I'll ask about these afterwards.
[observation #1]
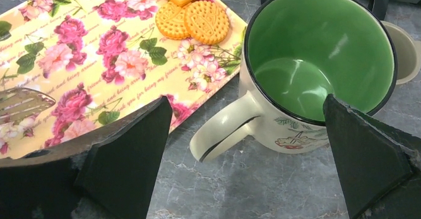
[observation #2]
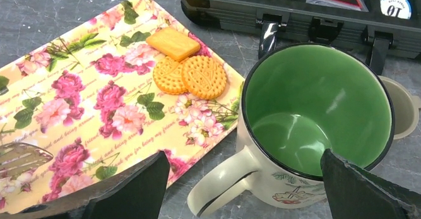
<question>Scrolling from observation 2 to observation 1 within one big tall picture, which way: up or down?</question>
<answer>Down</answer>
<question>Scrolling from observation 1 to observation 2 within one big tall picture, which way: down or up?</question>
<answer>Up</answer>
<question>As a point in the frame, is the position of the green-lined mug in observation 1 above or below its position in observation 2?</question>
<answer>Above</answer>
